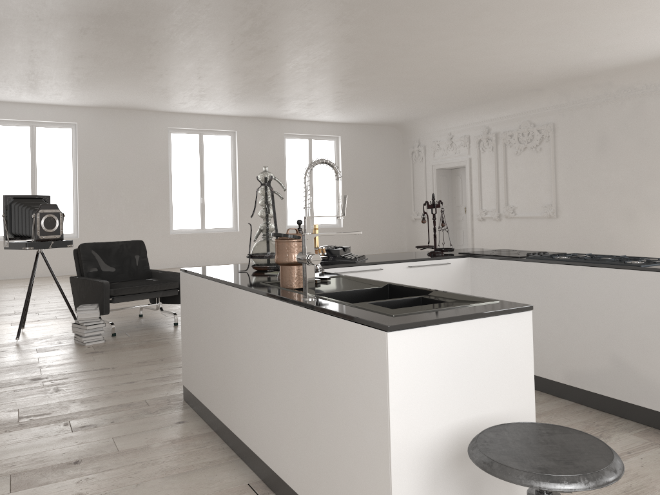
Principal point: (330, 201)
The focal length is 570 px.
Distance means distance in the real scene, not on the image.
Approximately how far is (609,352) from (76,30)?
7.48 metres

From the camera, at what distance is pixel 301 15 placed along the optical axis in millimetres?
7405

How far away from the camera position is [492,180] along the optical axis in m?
14.3

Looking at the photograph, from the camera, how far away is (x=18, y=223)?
6141mm

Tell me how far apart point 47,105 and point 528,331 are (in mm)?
13043

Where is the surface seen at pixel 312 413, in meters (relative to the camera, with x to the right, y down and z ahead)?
(-0.07, 0.81, 2.18)

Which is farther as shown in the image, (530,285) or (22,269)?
(22,269)

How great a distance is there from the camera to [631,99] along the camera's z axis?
11.0m

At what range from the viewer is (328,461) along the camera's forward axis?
2.07 metres

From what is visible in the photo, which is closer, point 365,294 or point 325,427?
point 325,427

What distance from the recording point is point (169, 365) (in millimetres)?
4760

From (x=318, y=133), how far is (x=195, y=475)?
45.0 ft

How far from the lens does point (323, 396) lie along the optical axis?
6.88 feet

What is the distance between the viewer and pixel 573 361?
359 centimetres

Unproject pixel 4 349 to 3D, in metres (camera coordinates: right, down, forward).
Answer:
(-3.15, 1.43, 5.53)

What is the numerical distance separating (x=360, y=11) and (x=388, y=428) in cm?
643

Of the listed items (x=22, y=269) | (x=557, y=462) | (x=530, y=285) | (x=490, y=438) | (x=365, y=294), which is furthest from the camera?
(x=22, y=269)

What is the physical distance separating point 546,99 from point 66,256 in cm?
1131

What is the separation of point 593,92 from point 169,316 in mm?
9473

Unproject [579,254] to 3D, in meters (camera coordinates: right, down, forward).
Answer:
(1.76, 0.37, 4.02)

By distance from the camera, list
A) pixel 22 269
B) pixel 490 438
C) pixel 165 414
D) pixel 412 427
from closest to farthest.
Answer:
pixel 490 438 → pixel 412 427 → pixel 165 414 → pixel 22 269

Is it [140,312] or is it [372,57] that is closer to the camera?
[140,312]

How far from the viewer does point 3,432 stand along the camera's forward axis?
3.34 m
